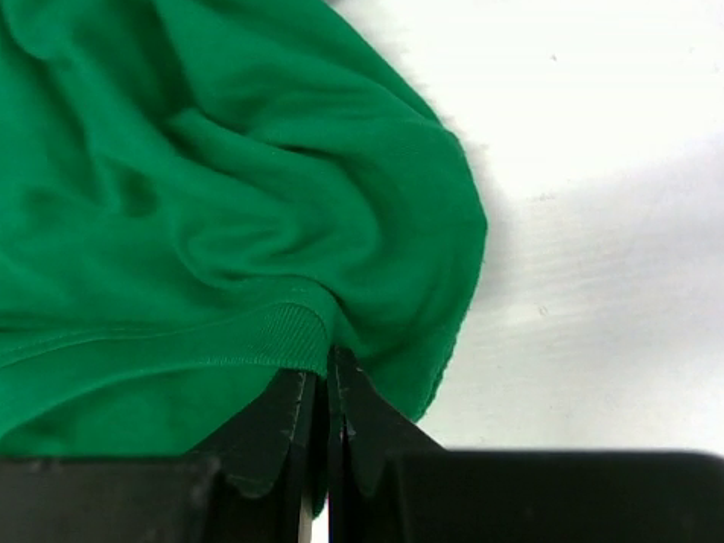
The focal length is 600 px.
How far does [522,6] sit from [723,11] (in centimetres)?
5.5

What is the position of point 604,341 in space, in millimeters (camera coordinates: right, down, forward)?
(77, 22, 194)

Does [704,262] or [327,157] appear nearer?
[327,157]

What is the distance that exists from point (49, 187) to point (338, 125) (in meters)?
0.082

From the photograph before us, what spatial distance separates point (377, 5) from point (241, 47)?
0.042 m

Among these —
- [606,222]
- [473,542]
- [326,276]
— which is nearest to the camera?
[473,542]

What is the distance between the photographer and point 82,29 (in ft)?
0.492

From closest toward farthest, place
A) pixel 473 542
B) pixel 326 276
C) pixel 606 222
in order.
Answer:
pixel 473 542
pixel 326 276
pixel 606 222

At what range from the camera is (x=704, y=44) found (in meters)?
0.173

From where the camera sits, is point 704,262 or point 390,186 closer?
point 390,186

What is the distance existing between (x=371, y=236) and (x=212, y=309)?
50mm

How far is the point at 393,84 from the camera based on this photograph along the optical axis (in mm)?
162

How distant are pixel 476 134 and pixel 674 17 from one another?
62 millimetres

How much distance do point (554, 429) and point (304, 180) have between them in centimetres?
11.8

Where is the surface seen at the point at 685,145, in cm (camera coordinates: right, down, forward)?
(9.4, -3.7, 18.0)

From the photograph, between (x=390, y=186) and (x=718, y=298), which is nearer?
(x=390, y=186)

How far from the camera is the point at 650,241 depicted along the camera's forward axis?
0.612 ft

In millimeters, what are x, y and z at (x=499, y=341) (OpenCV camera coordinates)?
(43, 22, 194)

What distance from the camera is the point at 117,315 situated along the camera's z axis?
170 mm

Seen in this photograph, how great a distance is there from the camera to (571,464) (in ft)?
0.113

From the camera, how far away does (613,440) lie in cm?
20.3

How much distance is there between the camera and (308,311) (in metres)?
0.159

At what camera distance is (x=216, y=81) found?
15.5 cm
